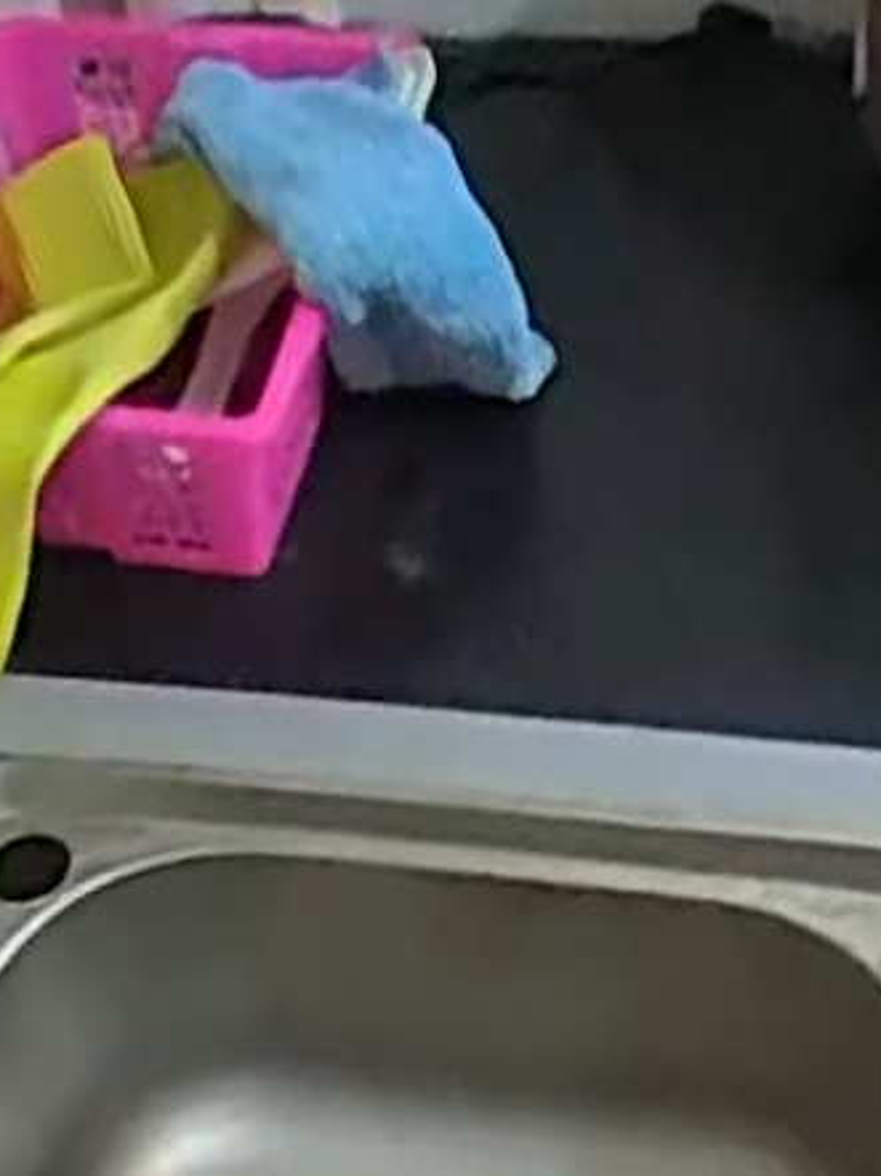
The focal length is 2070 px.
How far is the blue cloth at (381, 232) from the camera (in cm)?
82.9
